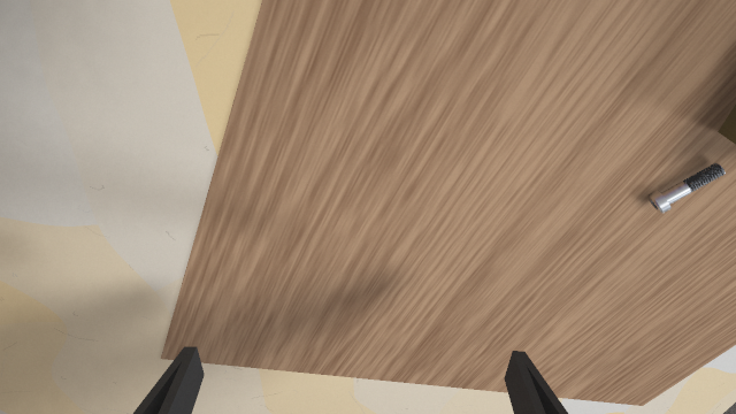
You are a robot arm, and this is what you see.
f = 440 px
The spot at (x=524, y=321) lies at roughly 9.3 inches from the camera.
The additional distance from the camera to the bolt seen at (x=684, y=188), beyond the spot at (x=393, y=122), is 1.2 inches.
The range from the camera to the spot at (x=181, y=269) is 7.0 inches.
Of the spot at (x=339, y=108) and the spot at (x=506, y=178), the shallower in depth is the spot at (x=339, y=108).
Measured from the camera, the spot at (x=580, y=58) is 5.6 inches away.
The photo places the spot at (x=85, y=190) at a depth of 5.8 inches.
